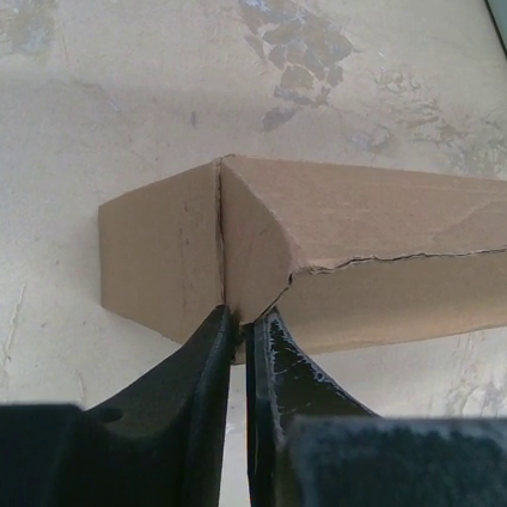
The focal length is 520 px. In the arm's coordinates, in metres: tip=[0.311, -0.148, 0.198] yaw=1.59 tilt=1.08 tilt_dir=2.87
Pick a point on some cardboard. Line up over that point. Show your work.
Cardboard: at (321, 255)
Where the gripper would land: (173, 308)
Gap right in the picture ≈ -0.002 m
Gap up in the picture ≈ 0.012 m
Picture right, in the arm's axes = (cos(yaw), sin(yaw)) = (cos(1.59), sin(1.59)) = (-0.019, 1.000)
Picture up, in the arm's axes = (-sin(yaw), cos(yaw)) = (-1.000, -0.019)
Move = gap right × picture right + gap up × picture up = -0.002 × (-0.019, 1.000) + 0.012 × (-1.000, -0.019) = (-0.012, -0.002) m
Goal = tip + move = (0.311, -0.148) + (-0.012, -0.002) = (0.299, -0.150) m
Length of the move = √((-0.012)² + (-0.002)²) = 0.012 m
Lined up already (within 0.02 m)? 0.012 < 0.02, so yes
